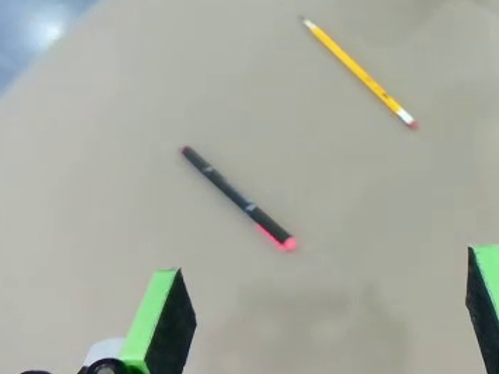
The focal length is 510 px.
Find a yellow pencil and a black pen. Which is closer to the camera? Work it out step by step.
Yellow pencil: at (313, 27), depth ≈ 50.3 cm
Black pen: at (269, 227), depth ≈ 43.1 cm
Comparison: 43.1 < 50.3
Closer to the camera: black pen
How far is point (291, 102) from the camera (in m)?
0.480
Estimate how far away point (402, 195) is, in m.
0.447
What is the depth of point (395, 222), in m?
0.439
